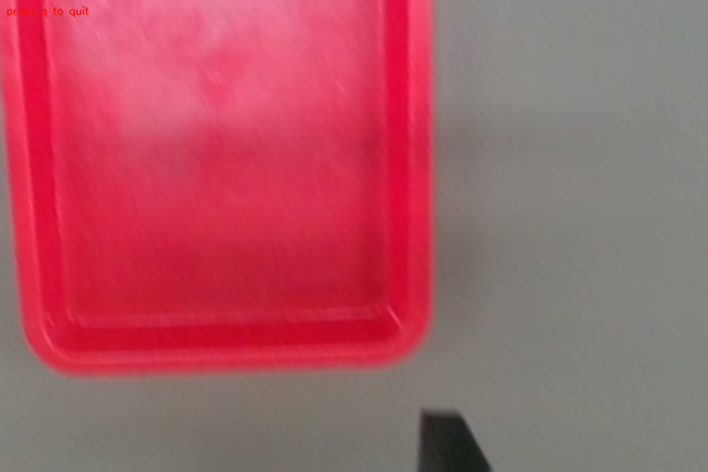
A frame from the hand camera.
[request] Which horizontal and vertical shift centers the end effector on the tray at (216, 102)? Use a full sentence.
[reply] The horizontal and vertical correction to target the tray at (216, 102) is 0.0 centimetres to the right and 3.1 centimetres up.
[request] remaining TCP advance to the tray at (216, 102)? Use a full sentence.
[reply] Looking down the gripper's axis, the fingertips are behind the tray at (216, 102) by 38.3 centimetres.
